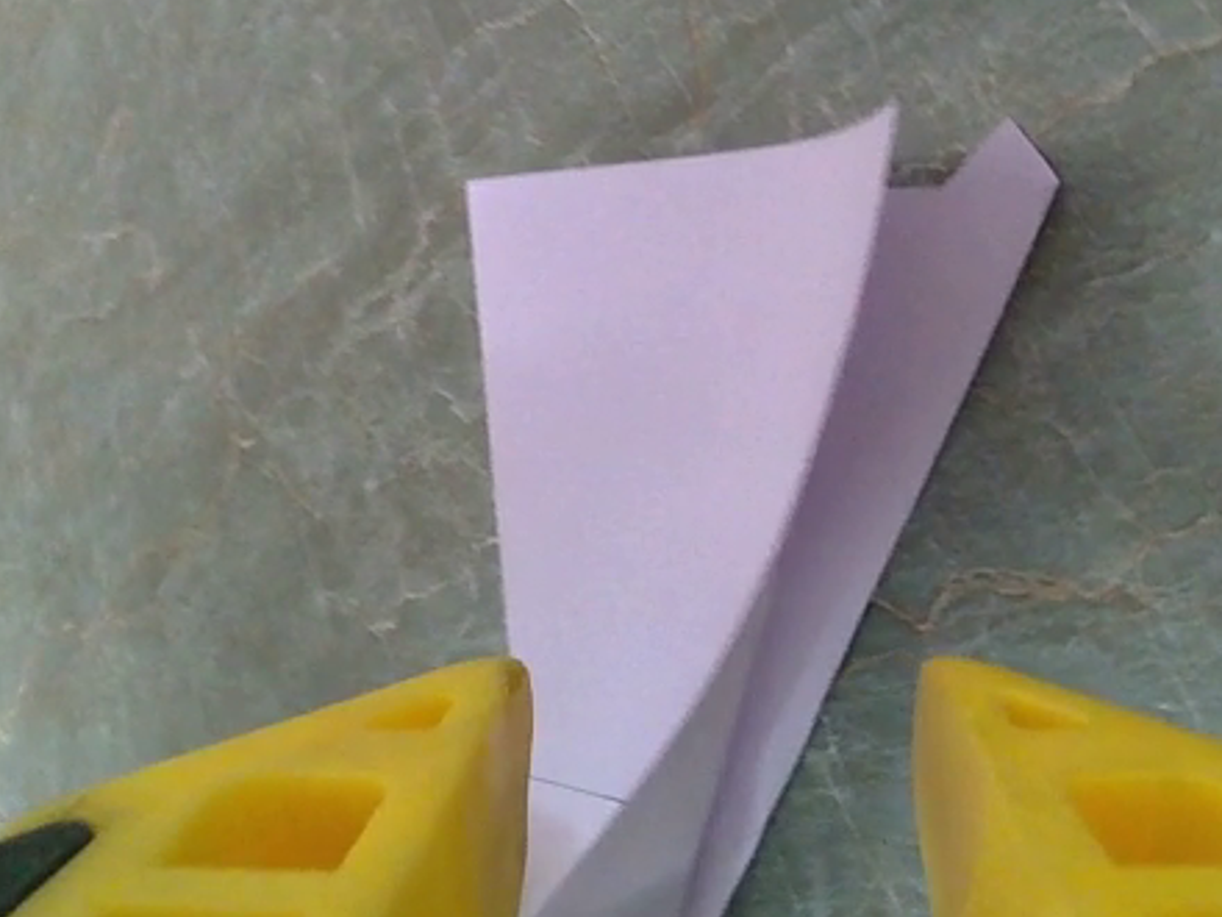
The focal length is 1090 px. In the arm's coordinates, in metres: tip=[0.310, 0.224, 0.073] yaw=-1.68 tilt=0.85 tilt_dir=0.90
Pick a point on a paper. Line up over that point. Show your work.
Paper: pixel (731, 340)
Where the gripper would land: (1039, 576)
Offset right in the picture ≈ -0.048 m
Offset up in the picture ≈ 0.027 m
Picture right, in the arm's axes = (cos(yaw), sin(yaw)) = (cos(-1.68), sin(-1.68)) = (-0.109, -0.994)
Picture up, in the arm's axes = (-sin(yaw), cos(yaw)) = (0.994, -0.109)
Move = offset right × picture right + offset up × picture up = -0.048 × (-0.109, -0.994) + 0.027 × (0.994, -0.109) = (0.032, 0.045) m
Target = tip + move = (0.310, 0.224) + (0.032, 0.045) = (0.342, 0.269) m
Length of the move = √(0.032² + 0.045²) = 0.055 m
Lined up to begin with (within 0.02 m)? 0.055 ≥ 0.02, so no
